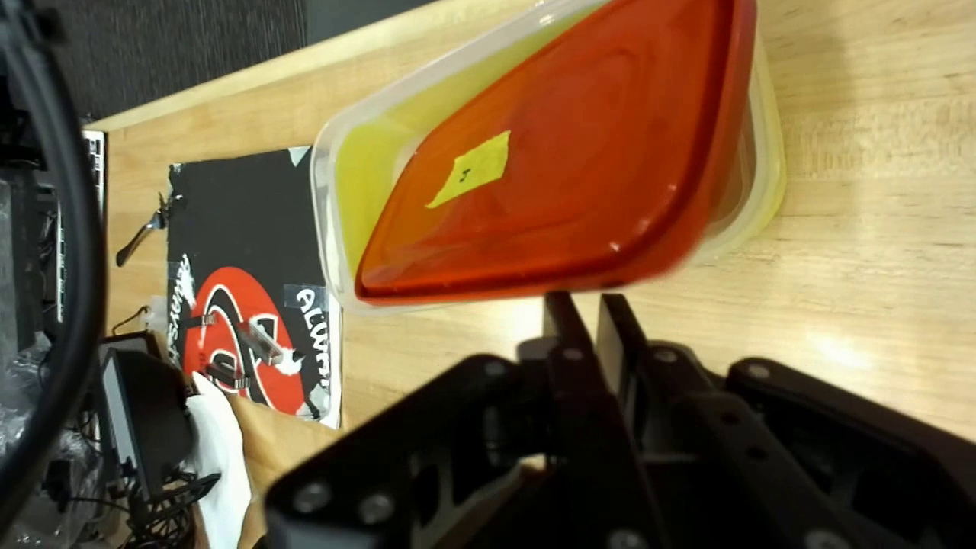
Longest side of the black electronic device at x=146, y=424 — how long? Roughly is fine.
~152 mm
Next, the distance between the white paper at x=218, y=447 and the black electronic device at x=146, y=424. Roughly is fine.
~73 mm
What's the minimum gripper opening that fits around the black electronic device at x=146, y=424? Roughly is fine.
~91 mm
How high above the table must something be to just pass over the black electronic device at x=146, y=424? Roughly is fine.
~64 mm
